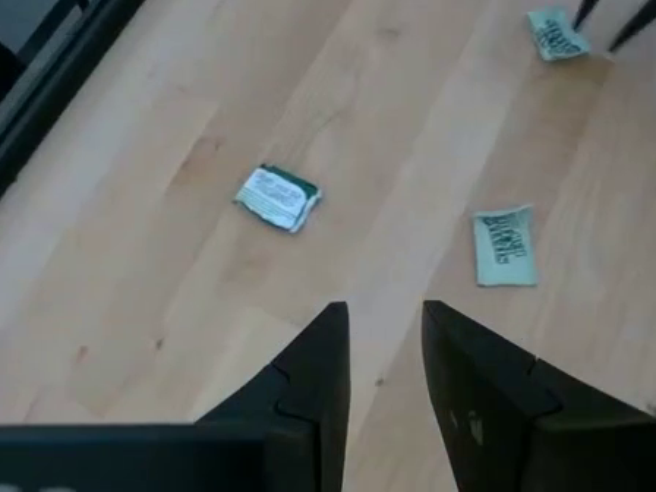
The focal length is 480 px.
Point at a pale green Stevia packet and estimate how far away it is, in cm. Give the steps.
Pixel: (277, 194)
Edge pixels: (251, 177), (307, 214)
Size in pixels = √((307 − 251)² + (214 − 177)²) = 67 px
True size ≈ 4.7 cm
Distance from the camera = focal length × true size / size in pixels = 480 × 4.7 / 67 = 33.7 cm
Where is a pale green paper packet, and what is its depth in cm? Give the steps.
Pixel: (501, 227)
Edge pixels: (501, 212), (507, 285)
Size in pixels = √((507 − 501)² + (285 − 212)²) = 73 px
True size ≈ 4.6 cm
Distance from the camera = focal length × true size / size in pixels = 480 × 4.6 / 73 = 30.2 cm
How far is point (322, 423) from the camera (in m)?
0.06
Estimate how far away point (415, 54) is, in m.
0.34
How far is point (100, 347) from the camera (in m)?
0.30
